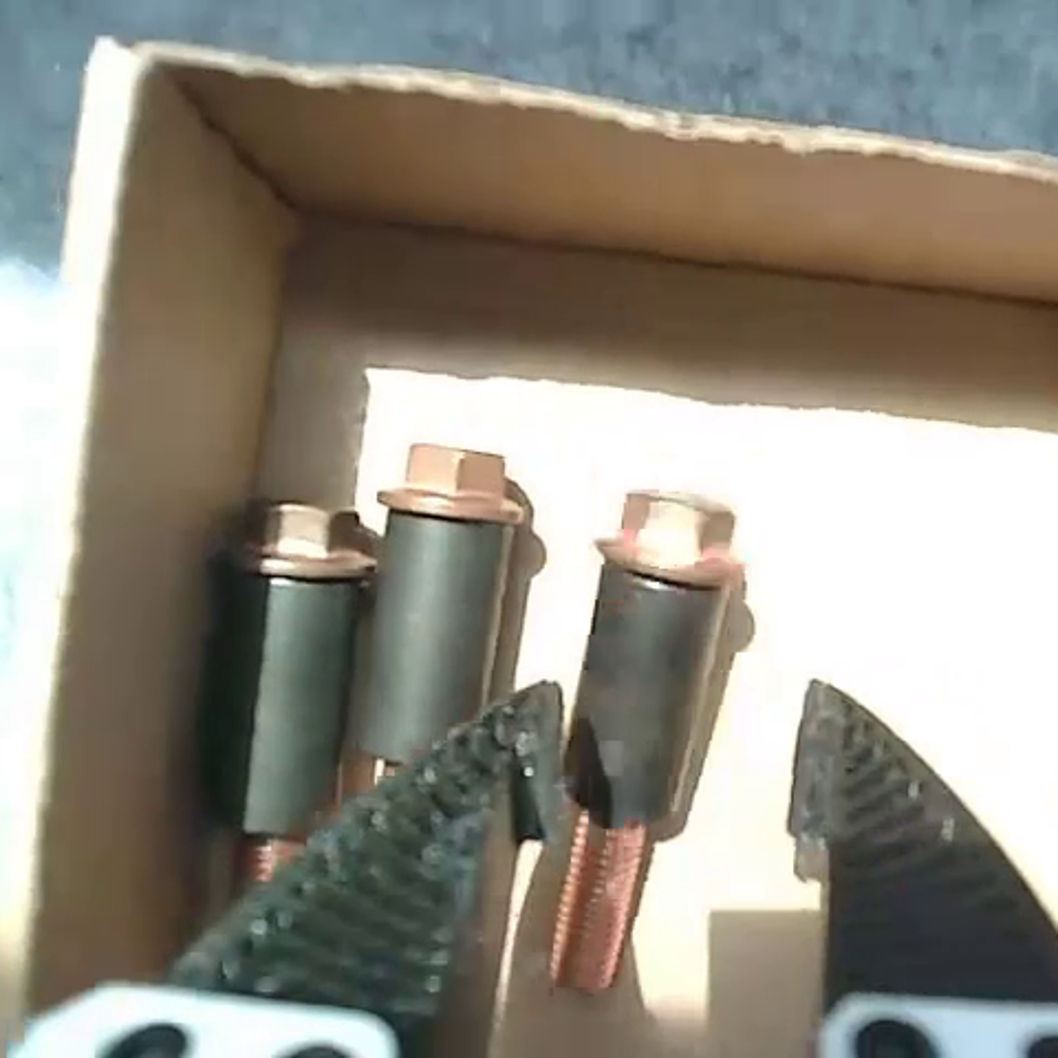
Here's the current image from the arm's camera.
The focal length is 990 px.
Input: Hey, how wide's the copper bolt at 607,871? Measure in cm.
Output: The copper bolt at 607,871: about 1.1 cm.
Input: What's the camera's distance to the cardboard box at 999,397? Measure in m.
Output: It's about 0.159 m away.
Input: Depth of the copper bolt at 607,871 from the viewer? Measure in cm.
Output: 14.1 cm or so.
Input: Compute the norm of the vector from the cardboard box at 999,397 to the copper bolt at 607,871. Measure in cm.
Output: About 9.5 cm, straight-line.
